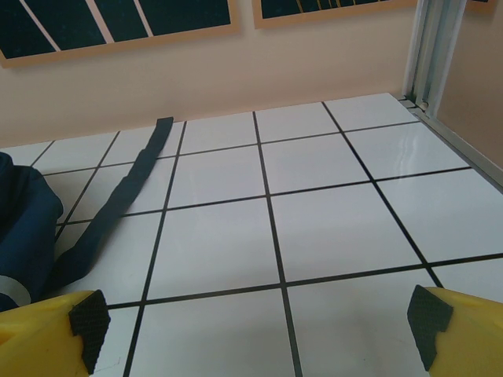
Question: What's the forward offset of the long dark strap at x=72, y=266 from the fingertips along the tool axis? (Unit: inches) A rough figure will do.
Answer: The long dark strap at x=72, y=266: 5 in.

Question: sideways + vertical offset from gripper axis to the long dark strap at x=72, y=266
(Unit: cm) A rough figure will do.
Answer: Shift 14 cm left and 9 cm down.

